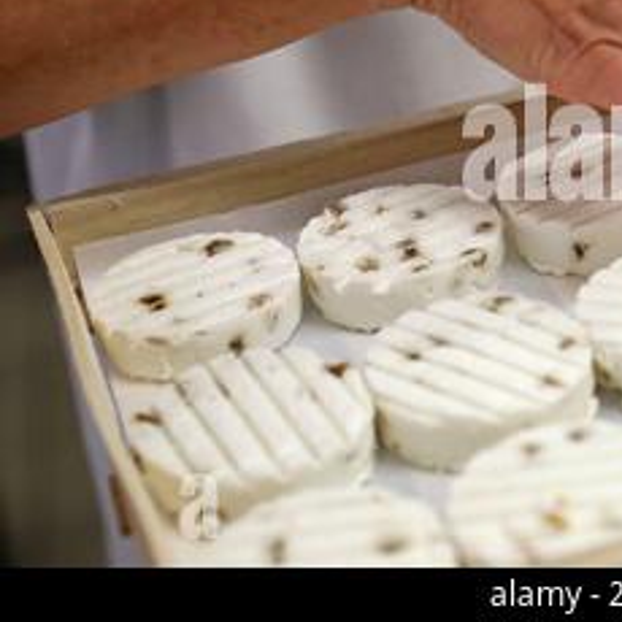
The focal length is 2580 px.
Q: What's the end-to-end length of the goat cheese disc at (336, 534)? Tell me briefly.
A: around 65 mm
